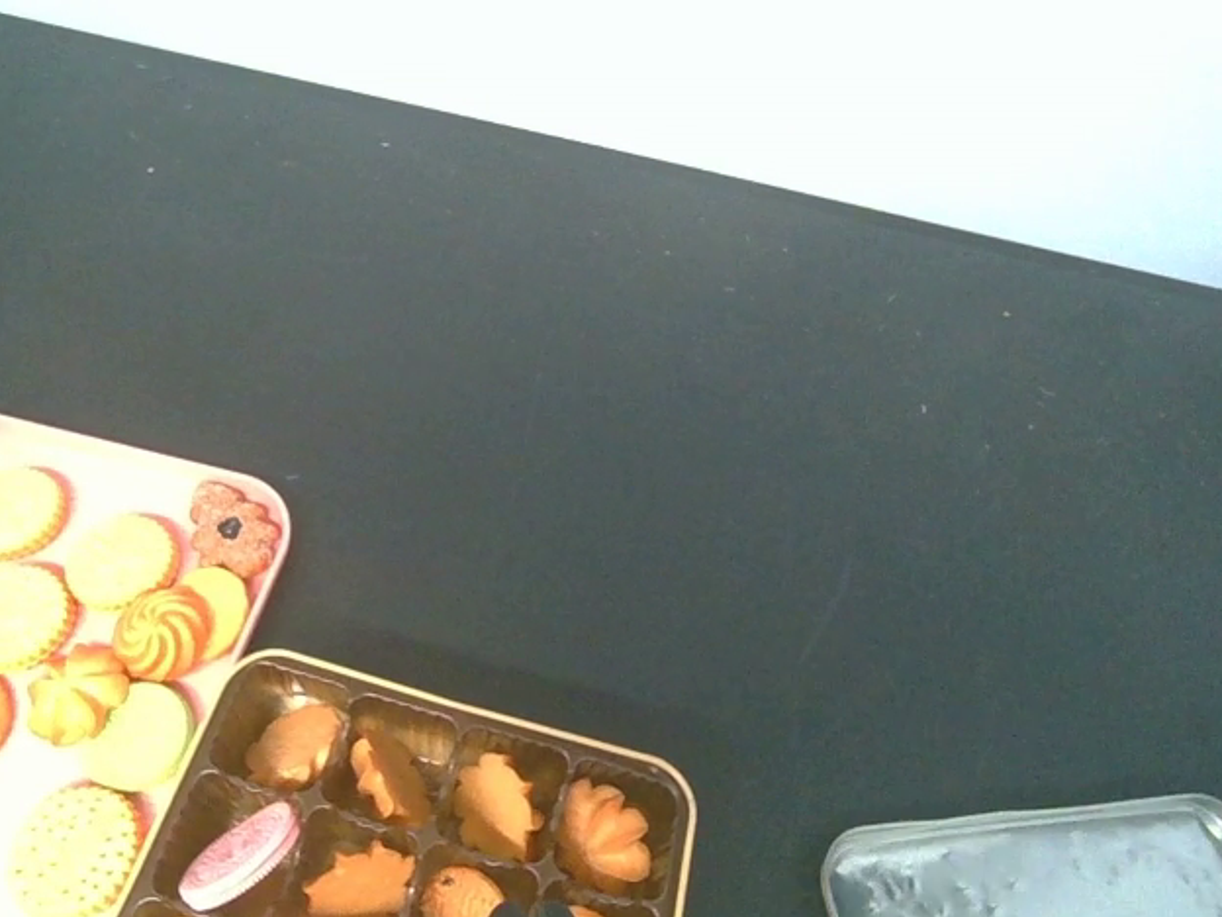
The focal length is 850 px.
Q: Does the orange cookie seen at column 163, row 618 come in wider than 60 mm?
1. Yes
2. No
A: 2
Q: select left or right: which way must the orange cookie move to be horizontally centred in the image?
1. right
2. left
A: 1
